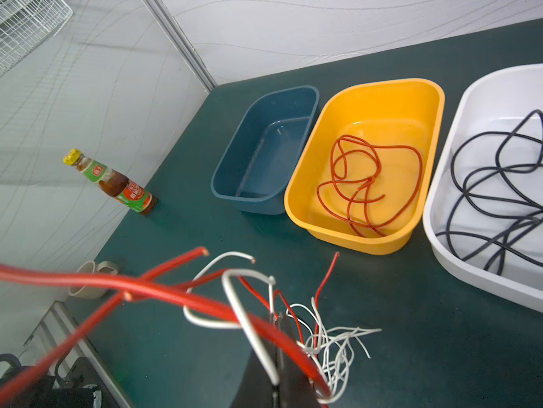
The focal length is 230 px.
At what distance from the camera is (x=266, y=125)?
1.717 ft

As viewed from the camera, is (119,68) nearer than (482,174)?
No

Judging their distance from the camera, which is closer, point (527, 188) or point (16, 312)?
point (527, 188)

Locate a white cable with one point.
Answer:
(245,318)

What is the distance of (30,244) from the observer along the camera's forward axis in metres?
0.497

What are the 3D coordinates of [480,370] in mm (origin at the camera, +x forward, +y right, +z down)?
(209, 187, 139)

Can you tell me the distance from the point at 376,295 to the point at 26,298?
71.5 centimetres

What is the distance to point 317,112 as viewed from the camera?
40.4 centimetres

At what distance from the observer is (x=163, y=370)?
343 millimetres

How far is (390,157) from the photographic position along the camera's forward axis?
0.358 m

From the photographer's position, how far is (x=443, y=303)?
0.799ft

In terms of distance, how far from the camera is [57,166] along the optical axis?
1.692 feet

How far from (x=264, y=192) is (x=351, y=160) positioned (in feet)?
0.533

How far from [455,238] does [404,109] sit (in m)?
0.208

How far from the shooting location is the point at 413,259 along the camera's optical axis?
27.6 centimetres

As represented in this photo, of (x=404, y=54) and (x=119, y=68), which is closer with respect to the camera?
(x=404, y=54)

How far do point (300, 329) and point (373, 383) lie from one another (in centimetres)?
8.9

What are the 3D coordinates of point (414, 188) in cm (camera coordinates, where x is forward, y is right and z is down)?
(31.6, 19.6, -2.0)
